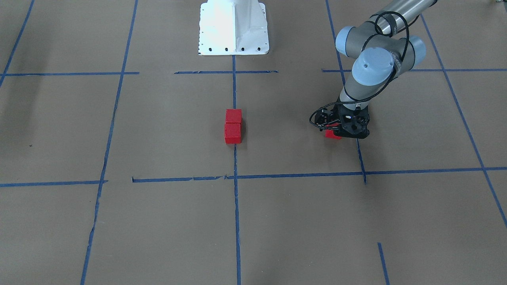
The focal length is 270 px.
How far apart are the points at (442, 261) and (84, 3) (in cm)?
154.8
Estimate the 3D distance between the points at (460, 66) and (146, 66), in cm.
119.5
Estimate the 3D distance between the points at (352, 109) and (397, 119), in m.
0.350
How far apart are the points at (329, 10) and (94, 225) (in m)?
1.163
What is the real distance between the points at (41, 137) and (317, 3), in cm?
114.5
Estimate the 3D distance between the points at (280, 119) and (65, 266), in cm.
74.0
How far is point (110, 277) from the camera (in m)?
0.711
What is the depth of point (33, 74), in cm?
95.7
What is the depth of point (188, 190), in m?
0.813
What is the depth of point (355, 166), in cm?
87.1
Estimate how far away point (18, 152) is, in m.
0.834
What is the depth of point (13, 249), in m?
0.727
